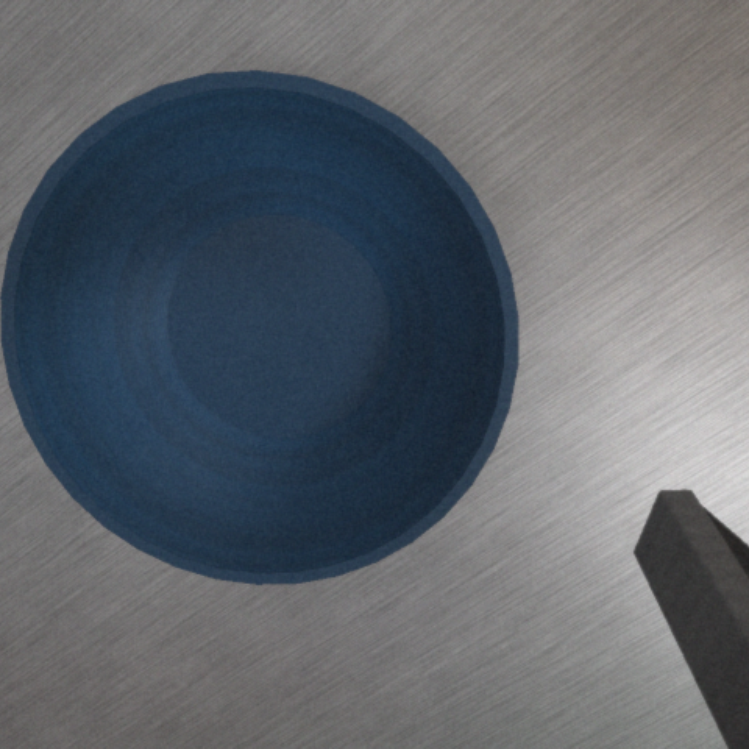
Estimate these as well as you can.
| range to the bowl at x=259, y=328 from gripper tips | 83 mm |
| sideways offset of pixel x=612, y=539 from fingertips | 80 mm to the right |
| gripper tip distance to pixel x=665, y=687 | 158 mm |
